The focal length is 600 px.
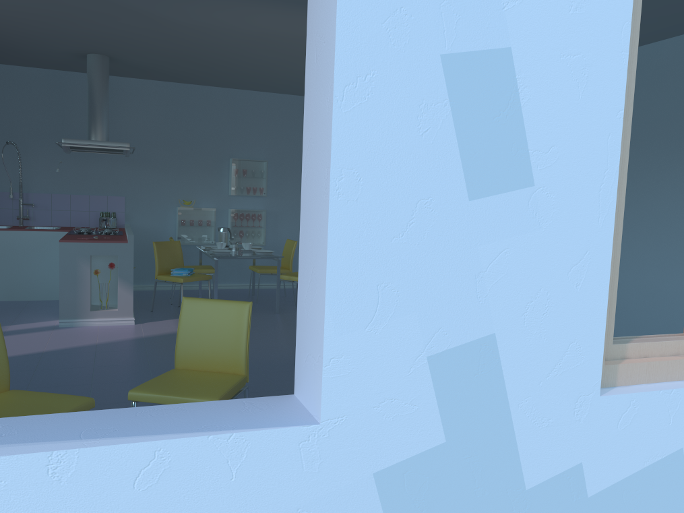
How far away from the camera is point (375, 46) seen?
1.22m

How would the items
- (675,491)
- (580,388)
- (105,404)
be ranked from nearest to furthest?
(580,388), (675,491), (105,404)

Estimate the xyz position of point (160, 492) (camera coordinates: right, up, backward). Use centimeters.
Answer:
(-35, -46, -116)

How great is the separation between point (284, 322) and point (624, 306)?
295 cm

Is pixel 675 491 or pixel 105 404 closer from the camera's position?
pixel 675 491

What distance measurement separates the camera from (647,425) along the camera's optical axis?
1.61 metres

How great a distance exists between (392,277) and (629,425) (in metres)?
0.82

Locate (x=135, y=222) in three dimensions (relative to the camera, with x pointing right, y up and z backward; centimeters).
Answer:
(-247, 40, -714)

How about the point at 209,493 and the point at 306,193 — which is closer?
the point at 209,493

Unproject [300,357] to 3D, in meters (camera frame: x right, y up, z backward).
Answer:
(-0.10, -0.24, -1.40)

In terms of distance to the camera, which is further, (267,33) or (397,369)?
(267,33)

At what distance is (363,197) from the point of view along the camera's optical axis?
125 cm

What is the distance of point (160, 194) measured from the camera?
7.21 m

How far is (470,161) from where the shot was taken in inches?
52.3

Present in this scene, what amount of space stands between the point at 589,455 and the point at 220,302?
5.83 feet

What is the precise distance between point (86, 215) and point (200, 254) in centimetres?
139

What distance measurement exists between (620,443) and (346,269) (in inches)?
36.5

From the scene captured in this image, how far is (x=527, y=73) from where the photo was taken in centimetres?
136

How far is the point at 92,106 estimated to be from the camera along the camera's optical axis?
5855 mm

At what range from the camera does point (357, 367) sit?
1.28 m

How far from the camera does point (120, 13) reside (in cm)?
445

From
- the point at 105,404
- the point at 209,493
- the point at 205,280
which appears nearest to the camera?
the point at 209,493

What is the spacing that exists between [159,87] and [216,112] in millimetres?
718
